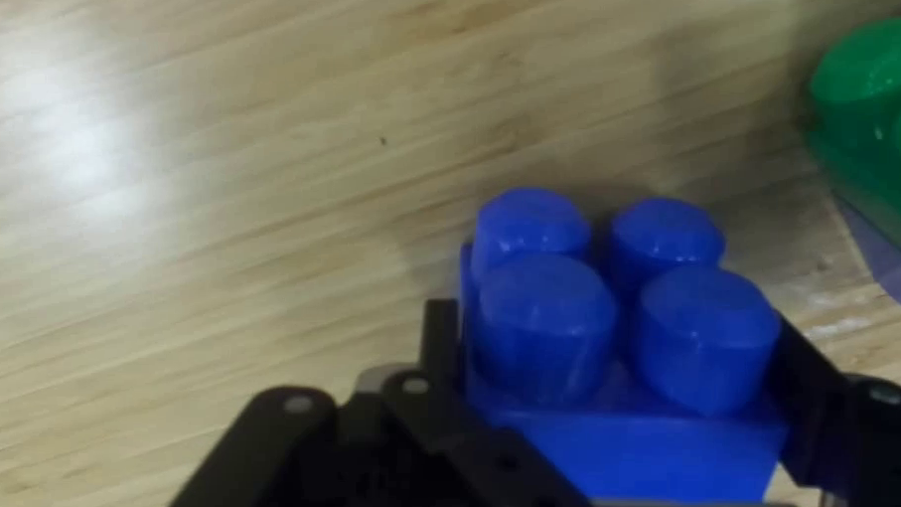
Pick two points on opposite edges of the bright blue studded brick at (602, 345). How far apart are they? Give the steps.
True size: about 5.7 cm
Edge pixels: (466, 345), (771, 345)
Size in the image = 771 - 466 = 305 px
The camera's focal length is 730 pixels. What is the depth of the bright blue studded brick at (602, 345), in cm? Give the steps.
Distance = focal length * true size / size in the image = 730 * 5.7 / 305 = 13.6 cm
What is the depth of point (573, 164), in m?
0.181
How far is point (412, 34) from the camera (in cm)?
16.1
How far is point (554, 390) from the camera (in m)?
0.135
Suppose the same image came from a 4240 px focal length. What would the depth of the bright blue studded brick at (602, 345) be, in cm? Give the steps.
Distance = focal length * true size / size in the image = 4240 * 5.7 / 305 = 79.2 cm
